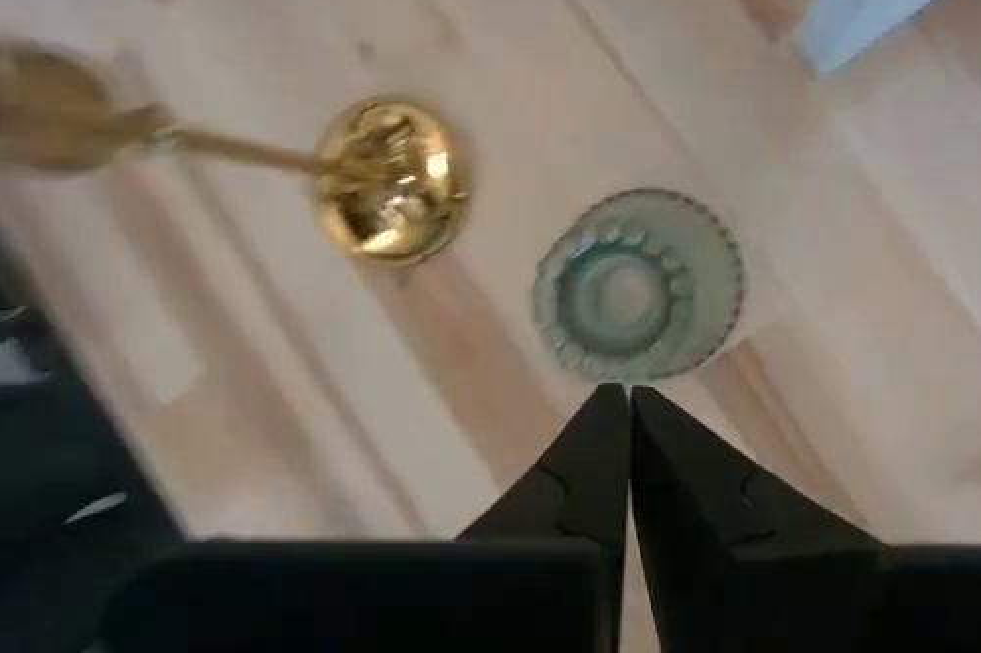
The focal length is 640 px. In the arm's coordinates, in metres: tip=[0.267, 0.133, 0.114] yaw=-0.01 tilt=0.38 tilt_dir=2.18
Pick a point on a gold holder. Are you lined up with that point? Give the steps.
Gold holder: at (28, 113)
Where the gripper would land: (679, 333)
Gap right in the image ≈ -0.129 m
Gap up in the image ≈ 0.057 m
Image right, in the arm's axes = (cos(yaw), sin(yaw)) = (cos(-0.01), sin(-0.01)) = (1.000, -0.010)
Image up, in the arm's axes = (-sin(yaw), cos(yaw)) = (0.010, 1.000)
Move = gap right * image right + gap up * image up = -0.129 * (1.000, -0.010) + 0.057 * (0.010, 1.000) = (-0.128, 0.058) m
Target = tip + move = (0.267, 0.133) + (-0.128, 0.058) = (0.139, 0.191) m
Distance to move = sqrt((-0.128)^2 + 0.058^2) = 0.141 m
Lined up (within 0.02 m)? 0.141 >= 0.02, so no
